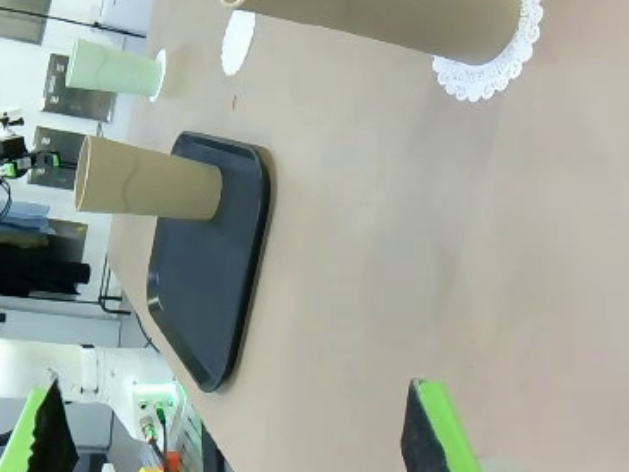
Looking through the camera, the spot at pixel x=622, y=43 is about 0.269 meters away.
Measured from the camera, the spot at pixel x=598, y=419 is 0.261 meters away.
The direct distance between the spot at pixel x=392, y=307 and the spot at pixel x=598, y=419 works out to 0.175 meters.
